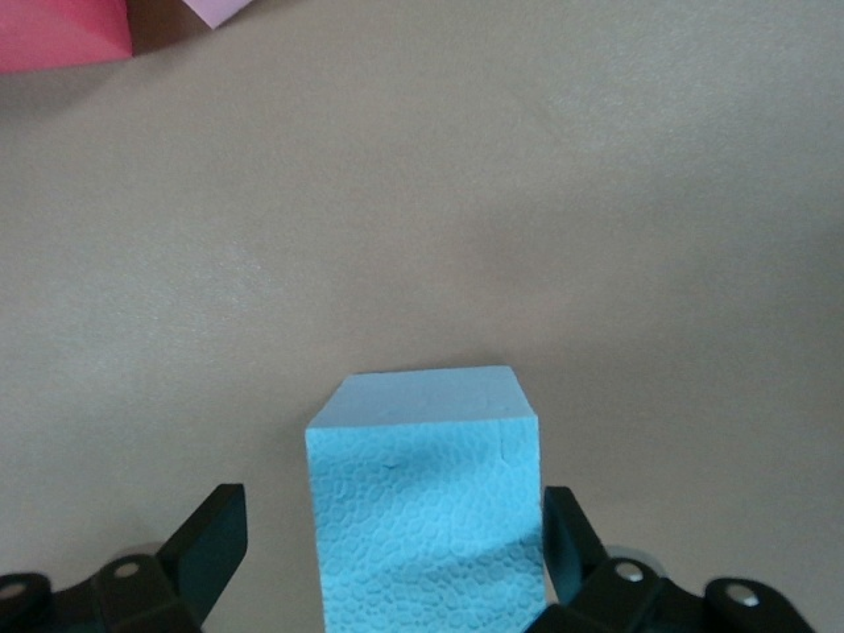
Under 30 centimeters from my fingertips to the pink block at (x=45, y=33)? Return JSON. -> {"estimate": true}
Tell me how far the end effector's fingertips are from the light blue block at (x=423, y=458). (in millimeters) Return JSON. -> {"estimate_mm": 49}
